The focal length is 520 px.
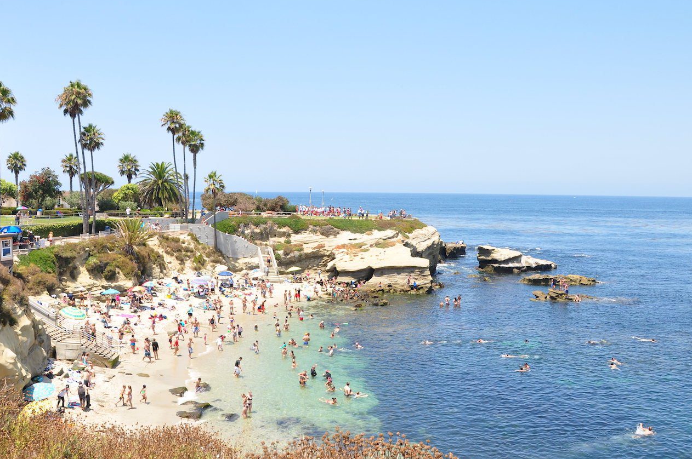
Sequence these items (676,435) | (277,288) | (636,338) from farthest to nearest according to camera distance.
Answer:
1. (277,288)
2. (636,338)
3. (676,435)

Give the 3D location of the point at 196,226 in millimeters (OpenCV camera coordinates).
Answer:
(-16819, -311, 58293)

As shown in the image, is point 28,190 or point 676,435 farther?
point 28,190

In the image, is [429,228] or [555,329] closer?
[555,329]

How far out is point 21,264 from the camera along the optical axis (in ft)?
123

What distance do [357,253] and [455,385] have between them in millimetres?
32673

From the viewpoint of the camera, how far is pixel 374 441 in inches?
523

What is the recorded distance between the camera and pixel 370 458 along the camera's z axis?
12.9 meters

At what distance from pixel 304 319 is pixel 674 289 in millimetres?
43497

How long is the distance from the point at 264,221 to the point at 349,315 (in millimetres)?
26363

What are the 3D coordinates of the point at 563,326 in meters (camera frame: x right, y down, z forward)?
(18.23, 8.19, 44.63)

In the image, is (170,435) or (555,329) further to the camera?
(555,329)

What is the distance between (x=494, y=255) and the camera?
234ft

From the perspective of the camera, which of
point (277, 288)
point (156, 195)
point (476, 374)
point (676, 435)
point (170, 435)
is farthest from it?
point (156, 195)

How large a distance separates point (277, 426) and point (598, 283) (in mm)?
50975

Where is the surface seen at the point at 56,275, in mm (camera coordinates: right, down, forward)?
(-22602, 3590, 39981)

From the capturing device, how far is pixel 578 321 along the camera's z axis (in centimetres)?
4641

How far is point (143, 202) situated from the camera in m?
72.6

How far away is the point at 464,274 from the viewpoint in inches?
2713

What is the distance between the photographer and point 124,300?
41332 mm

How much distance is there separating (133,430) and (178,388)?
784 centimetres

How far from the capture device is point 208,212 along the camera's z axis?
6996cm

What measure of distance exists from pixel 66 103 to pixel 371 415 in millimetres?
41165
